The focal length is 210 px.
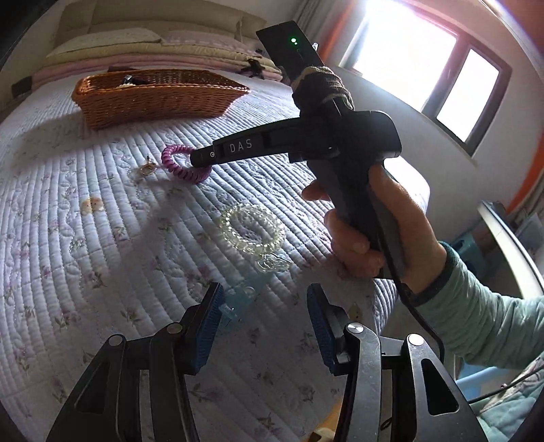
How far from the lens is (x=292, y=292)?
0.473 feet

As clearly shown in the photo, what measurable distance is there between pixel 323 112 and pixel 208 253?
0.116 m

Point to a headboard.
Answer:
[153, 12]

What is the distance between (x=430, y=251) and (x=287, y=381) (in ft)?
0.470

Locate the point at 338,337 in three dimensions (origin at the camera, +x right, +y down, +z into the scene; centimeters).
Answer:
(2.7, 4.0, 7.0)

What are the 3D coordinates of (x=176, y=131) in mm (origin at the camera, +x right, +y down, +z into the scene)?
(-121, -135, 239)

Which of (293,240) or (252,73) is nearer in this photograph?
(293,240)

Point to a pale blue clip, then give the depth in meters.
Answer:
(238, 299), 0.126 meters

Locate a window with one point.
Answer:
(425, 68)

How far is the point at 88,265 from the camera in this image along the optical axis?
9.7 centimetres

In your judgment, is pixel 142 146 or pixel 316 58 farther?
pixel 142 146

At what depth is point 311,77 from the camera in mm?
92

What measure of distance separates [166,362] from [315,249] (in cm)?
15.0

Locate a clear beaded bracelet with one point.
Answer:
(251, 231)

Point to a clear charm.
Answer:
(272, 263)

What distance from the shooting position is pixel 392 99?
4.261 feet

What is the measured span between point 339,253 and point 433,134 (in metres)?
1.810

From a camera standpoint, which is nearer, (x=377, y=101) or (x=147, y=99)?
(x=147, y=99)

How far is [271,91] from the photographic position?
78.5 centimetres

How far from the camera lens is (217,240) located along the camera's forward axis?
0.151m

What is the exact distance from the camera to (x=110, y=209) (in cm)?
12.9

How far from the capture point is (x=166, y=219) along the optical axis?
0.479 ft
